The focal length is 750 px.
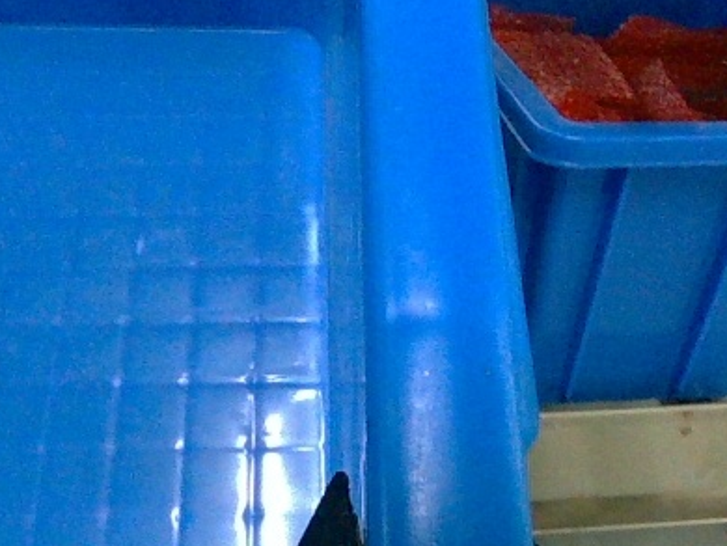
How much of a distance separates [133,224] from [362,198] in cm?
19.5

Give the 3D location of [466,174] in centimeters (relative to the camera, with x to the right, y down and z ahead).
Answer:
(1.3, -1.2, 9.2)

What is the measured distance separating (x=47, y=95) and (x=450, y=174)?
0.239 metres

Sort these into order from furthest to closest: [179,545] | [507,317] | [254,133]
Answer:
[254,133] → [179,545] → [507,317]

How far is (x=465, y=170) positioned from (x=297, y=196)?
0.618 ft

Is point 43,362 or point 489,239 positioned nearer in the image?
point 489,239

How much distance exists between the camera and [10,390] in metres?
0.236

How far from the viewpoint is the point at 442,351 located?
82 millimetres

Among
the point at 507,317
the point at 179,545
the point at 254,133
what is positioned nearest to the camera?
the point at 507,317

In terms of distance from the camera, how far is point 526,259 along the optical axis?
0.365 m

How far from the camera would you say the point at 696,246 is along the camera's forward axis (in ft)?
1.296

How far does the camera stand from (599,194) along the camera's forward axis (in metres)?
0.370

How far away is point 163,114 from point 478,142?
0.217 m

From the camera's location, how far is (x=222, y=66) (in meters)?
0.296

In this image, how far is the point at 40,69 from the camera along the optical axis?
0.946 feet

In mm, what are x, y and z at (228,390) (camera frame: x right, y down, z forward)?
(-44, 38, 241)

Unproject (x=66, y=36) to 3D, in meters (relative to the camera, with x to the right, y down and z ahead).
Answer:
(-0.115, -0.092, 0.294)

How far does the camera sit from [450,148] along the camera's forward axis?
0.094 meters

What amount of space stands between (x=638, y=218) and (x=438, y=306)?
32.5 cm

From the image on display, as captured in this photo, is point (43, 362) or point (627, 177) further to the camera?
point (627, 177)

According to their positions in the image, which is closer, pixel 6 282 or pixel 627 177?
pixel 6 282

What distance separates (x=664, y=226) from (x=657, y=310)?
52 mm

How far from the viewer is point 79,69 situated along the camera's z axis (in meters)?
0.290
